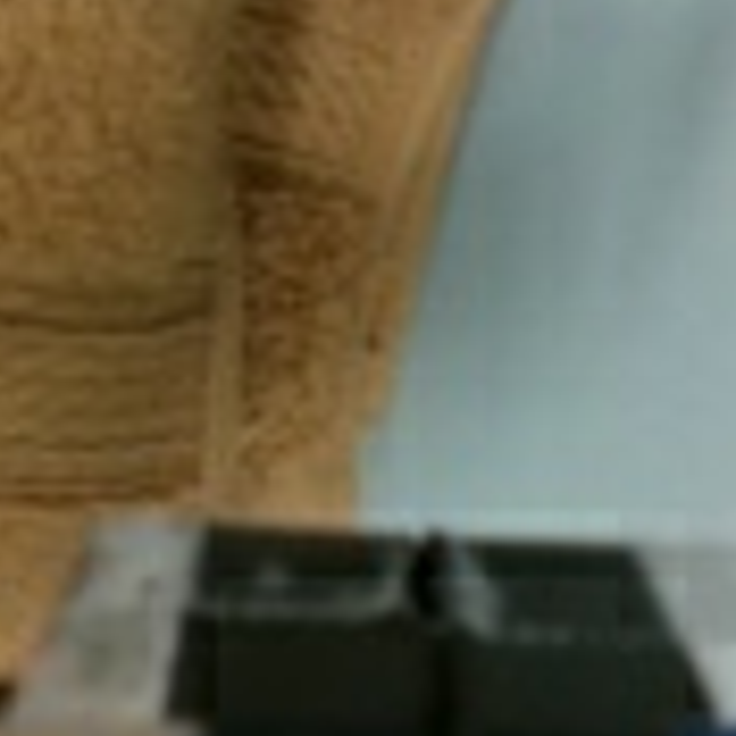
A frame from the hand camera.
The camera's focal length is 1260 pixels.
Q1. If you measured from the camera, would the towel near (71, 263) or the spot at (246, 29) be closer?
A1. The towel near (71, 263) is closest.

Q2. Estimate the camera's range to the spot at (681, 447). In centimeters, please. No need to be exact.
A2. Close to 22cm.

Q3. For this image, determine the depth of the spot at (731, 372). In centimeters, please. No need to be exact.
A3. The spot at (731, 372) sits about 22cm away.

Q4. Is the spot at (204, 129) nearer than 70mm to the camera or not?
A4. no

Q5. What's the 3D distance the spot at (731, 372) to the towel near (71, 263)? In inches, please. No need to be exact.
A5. roughly 5in

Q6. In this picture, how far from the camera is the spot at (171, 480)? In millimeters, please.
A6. The depth is 166mm.

